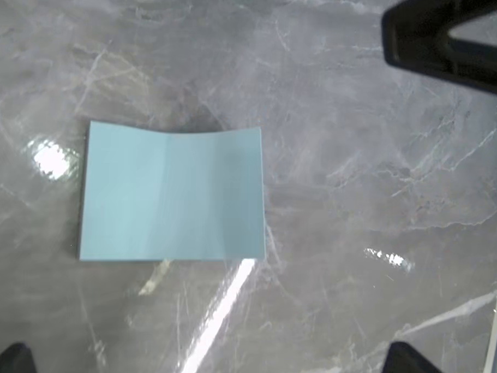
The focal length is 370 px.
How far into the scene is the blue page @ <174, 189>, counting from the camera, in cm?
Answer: Maybe 16.1 cm.
